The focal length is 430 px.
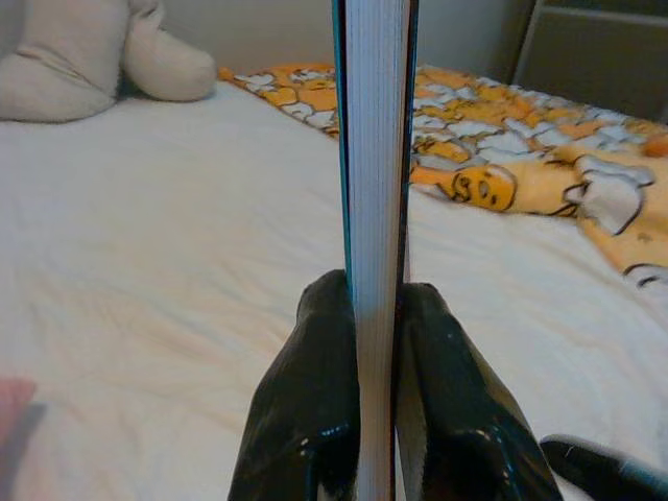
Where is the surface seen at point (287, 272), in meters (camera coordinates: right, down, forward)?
(-0.060, 0.025, 0.510)

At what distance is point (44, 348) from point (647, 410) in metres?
0.562

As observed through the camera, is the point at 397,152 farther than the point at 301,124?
No

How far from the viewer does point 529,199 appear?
2.110 feet

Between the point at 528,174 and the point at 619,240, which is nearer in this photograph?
the point at 619,240

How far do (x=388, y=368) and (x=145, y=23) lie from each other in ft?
3.556

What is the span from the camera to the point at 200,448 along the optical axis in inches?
12.90

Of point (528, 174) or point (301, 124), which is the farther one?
point (301, 124)

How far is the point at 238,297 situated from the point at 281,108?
23.71 inches

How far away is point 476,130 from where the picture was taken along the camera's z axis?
2.879 ft

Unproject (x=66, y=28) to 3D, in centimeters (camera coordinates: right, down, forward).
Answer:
(-54.3, -44.6, 83.9)

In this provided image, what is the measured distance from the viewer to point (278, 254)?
0.539 meters

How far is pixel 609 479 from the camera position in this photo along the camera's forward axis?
0.186 m

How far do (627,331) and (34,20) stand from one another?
1.123 meters

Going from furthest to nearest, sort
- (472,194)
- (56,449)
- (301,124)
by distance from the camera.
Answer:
(301,124)
(472,194)
(56,449)

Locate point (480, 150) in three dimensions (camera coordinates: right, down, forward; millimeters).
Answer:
(268, -190, 794)

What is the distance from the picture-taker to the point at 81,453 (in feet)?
1.039

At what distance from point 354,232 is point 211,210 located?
0.568 metres

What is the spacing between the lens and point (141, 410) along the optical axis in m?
0.351

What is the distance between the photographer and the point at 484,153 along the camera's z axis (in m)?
0.777

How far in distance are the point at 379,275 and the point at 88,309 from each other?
0.457 meters

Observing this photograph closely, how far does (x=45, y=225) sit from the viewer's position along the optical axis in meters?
0.562

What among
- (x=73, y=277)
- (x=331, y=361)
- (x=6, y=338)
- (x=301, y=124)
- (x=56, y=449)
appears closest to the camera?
(x=331, y=361)
